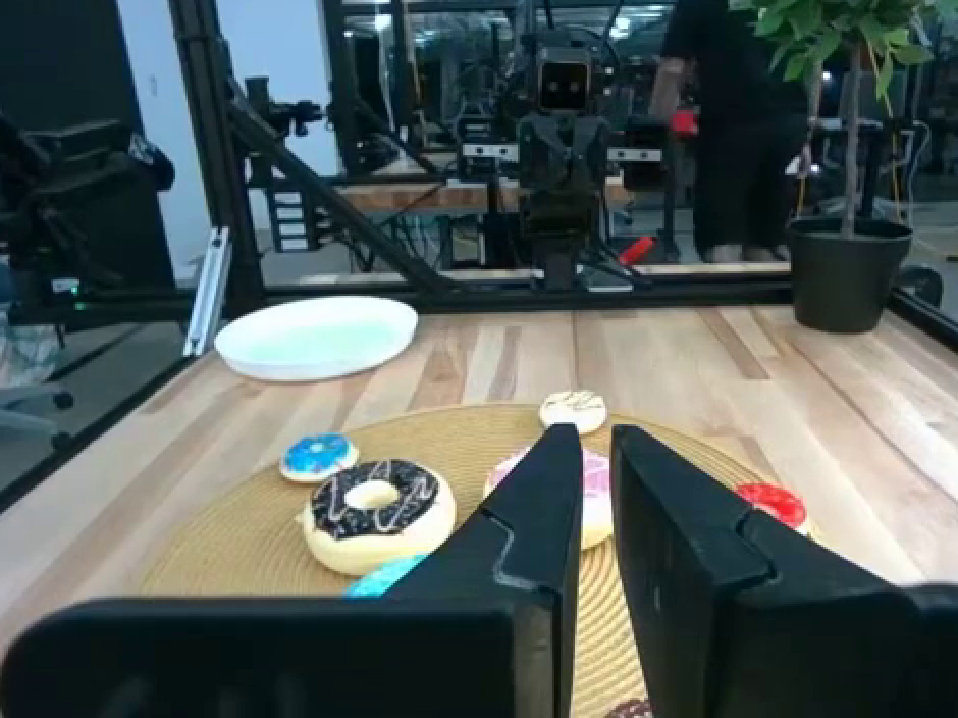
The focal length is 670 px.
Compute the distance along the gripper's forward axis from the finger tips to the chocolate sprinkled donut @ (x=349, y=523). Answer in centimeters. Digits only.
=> 18.4
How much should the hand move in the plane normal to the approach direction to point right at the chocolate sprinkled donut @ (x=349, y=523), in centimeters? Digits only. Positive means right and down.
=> [-10.8, 14.3]
